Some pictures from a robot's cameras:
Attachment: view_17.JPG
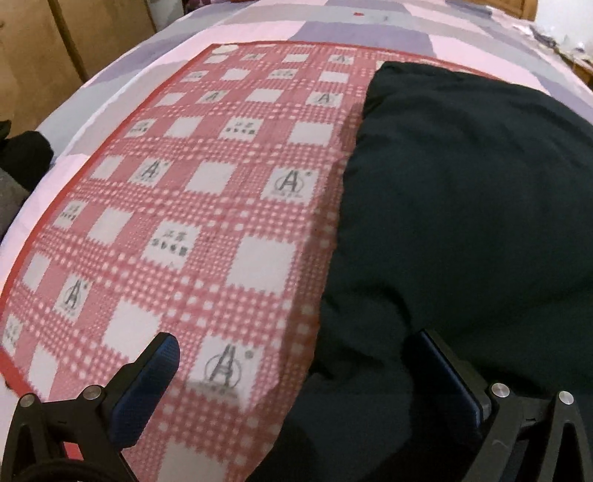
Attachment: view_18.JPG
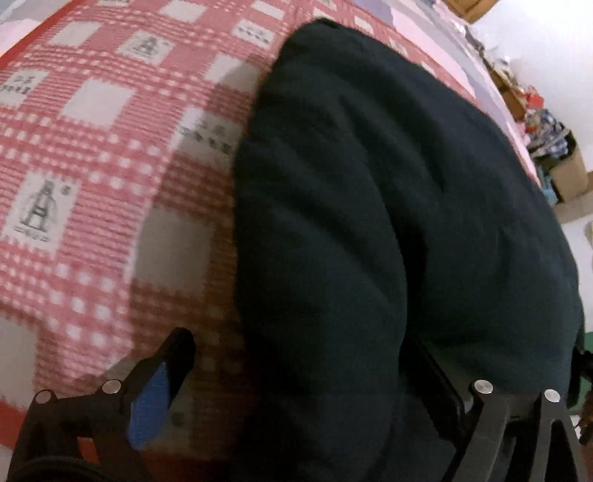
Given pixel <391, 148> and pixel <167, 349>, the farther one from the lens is pixel <391, 148>.
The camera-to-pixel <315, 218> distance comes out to 8 centimetres.
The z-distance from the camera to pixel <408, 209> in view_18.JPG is 9 centimetres.
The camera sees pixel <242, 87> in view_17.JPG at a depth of 27 centimetres.
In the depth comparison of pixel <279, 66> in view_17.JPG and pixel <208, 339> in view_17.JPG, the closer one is pixel <208, 339> in view_17.JPG.
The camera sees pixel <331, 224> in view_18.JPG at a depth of 8 centimetres.
